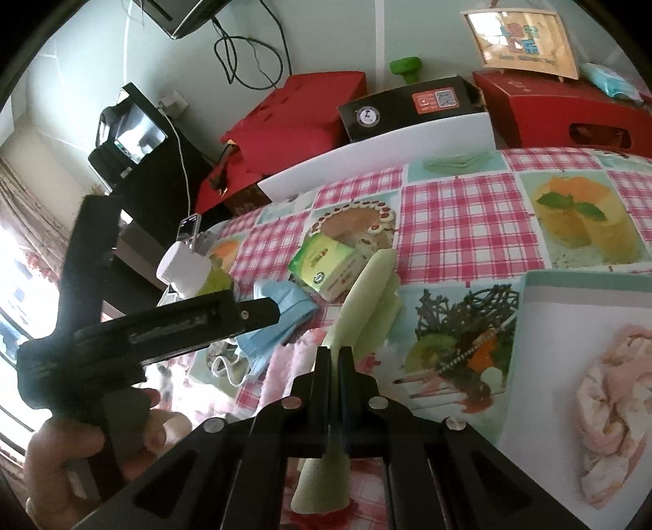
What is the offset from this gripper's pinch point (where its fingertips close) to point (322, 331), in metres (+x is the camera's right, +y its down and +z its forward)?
(-0.007, -0.004, 0.054)

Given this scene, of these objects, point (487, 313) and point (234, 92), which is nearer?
point (487, 313)

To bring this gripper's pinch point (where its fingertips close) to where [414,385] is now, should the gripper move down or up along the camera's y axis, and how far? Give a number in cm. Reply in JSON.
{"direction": "down", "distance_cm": 2.3}

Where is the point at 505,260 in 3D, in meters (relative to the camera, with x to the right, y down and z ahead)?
(0.124, -0.019, 0.146)

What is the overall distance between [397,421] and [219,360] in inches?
9.21

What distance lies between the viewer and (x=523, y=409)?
0.091m

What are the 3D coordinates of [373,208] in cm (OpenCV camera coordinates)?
(4.5, -8.2, 25.0)

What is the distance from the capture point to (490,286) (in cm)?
14.4

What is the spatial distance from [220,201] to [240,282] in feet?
1.049

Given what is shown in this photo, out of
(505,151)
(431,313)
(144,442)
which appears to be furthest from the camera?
(505,151)

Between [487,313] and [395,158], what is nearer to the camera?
[487,313]

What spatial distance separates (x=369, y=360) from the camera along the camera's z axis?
0.537 feet

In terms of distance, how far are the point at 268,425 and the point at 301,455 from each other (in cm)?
1.4

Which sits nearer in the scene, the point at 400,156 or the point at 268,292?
the point at 268,292

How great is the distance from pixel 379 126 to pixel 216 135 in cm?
66.0

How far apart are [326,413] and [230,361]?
197 millimetres

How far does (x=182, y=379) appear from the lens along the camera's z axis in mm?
267

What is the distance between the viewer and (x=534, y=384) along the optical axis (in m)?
0.095

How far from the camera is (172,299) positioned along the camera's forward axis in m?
0.415

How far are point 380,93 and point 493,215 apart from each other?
216 millimetres

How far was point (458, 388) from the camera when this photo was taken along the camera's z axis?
0.401 ft

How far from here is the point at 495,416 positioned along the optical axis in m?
0.101

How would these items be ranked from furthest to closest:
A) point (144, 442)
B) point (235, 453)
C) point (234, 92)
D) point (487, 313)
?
point (234, 92)
point (487, 313)
point (144, 442)
point (235, 453)

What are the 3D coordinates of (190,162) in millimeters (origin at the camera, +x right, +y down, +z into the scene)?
(-419, -374, 599)

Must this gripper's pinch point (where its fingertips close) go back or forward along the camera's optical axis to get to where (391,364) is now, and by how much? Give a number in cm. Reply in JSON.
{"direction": "forward", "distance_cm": 2.5}

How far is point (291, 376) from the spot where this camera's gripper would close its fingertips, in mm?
42

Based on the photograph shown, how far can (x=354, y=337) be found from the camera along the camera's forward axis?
0.146m
